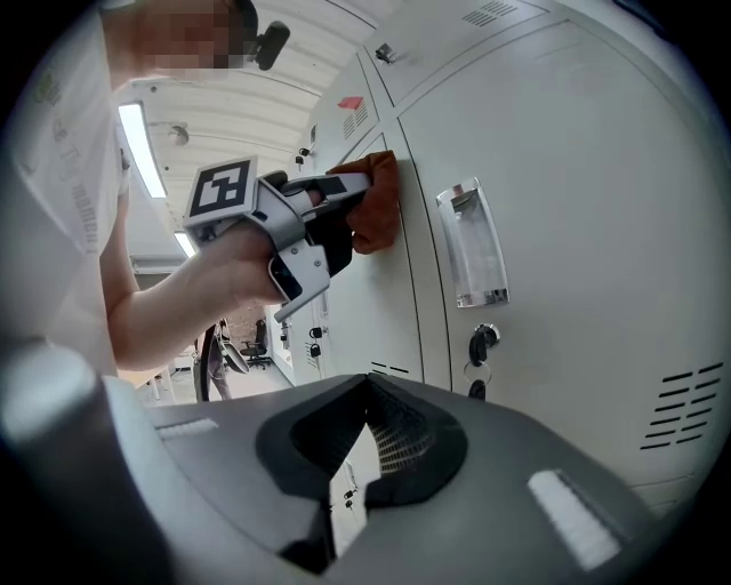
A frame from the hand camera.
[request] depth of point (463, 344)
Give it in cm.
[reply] 14.3 centimetres.
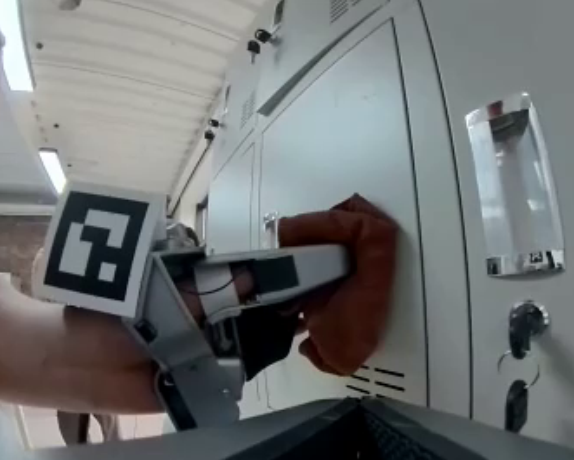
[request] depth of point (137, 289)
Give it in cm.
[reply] 12.8 centimetres.
